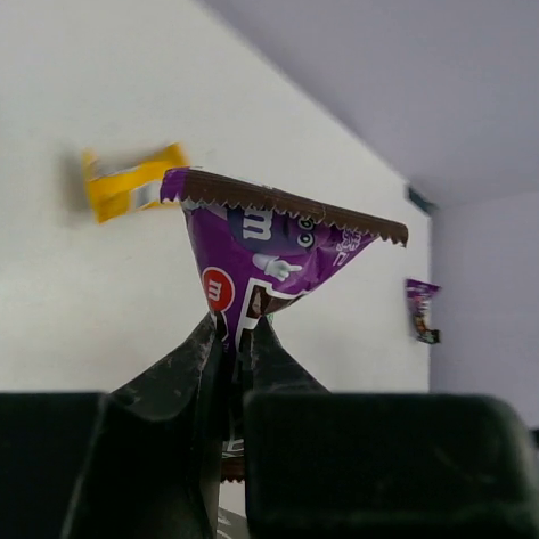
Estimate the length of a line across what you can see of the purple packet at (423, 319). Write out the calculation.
True size: about 10.9 cm
Edges: (423, 282), (423, 342)
Size in pixels = 342 - 282 = 60 px
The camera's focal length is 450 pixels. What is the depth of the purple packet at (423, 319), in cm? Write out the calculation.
Depth = focal length * true size / size in pixels = 450 * 10.9 / 60 = 81.8 cm
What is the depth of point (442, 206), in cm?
96.8
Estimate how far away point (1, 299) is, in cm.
33.6
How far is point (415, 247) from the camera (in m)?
0.873
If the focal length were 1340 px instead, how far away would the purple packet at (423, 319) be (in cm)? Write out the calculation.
Depth = focal length * true size / size in pixels = 1340 * 10.9 / 60 = 243.4 cm
